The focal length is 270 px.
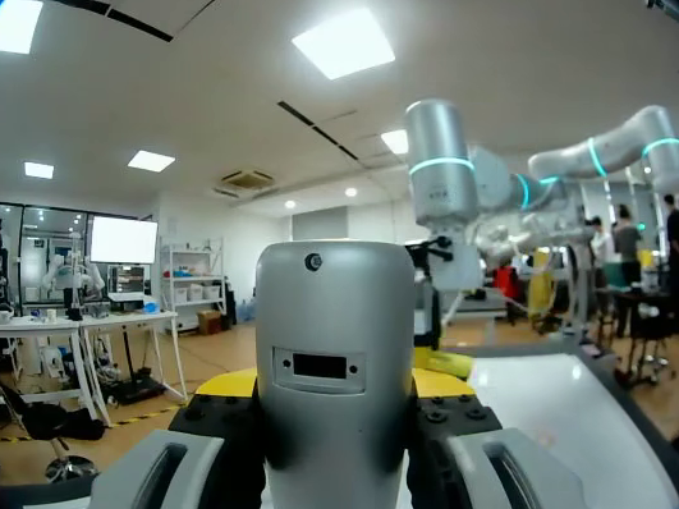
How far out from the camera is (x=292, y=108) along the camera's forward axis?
242.0 centimetres

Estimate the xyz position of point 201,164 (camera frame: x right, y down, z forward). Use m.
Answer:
(-1.988, -1.300, 3.390)

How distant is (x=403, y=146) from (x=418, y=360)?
3.518m

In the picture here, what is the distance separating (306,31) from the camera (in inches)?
53.64

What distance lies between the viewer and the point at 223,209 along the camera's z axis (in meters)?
5.154

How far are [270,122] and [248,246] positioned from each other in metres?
3.400

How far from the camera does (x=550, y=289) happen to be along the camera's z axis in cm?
277.1

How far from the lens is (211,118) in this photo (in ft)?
7.727

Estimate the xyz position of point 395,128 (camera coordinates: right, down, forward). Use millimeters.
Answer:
(671, -1507, 2946)

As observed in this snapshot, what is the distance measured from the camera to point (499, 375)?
482mm

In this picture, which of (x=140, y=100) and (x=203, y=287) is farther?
(x=203, y=287)

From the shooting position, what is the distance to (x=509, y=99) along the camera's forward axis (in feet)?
6.772

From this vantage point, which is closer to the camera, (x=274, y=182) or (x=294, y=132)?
(x=294, y=132)

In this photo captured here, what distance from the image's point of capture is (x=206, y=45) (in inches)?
53.32

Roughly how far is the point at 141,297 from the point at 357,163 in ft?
11.044

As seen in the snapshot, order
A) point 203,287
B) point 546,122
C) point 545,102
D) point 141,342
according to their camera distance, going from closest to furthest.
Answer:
1. point 545,102
2. point 546,122
3. point 141,342
4. point 203,287

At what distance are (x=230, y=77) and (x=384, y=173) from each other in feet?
9.589

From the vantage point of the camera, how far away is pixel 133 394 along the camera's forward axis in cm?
149.3

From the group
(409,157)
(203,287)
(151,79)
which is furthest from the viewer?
(203,287)

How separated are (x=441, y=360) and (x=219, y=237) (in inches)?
211.69

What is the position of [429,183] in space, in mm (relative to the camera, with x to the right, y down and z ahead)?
(120, -96, 342)

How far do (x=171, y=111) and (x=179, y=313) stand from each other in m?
3.331

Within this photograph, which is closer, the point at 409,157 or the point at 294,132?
the point at 409,157
